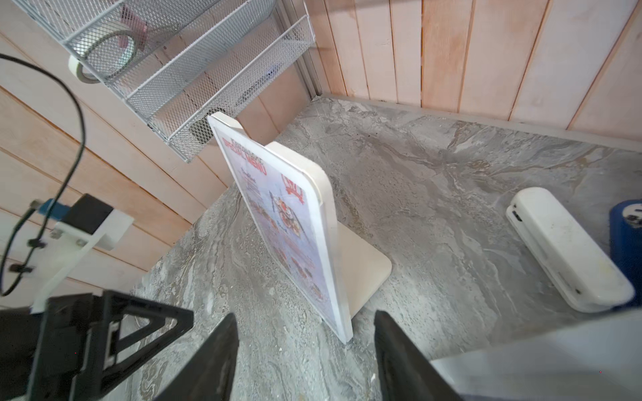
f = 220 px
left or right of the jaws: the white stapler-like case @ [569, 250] Easy: right.
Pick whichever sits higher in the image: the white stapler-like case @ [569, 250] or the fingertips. In the image, the white stapler-like case @ [569, 250] appears higher than the fingertips.
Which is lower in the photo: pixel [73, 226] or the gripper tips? In the photo, the gripper tips appear lower than pixel [73, 226].
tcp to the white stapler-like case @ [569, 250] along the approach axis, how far Looks like 9.2 centimeters.
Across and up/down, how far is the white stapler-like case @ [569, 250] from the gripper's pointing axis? You'd move 22.3 centimeters to the right and 3.5 centimeters down.
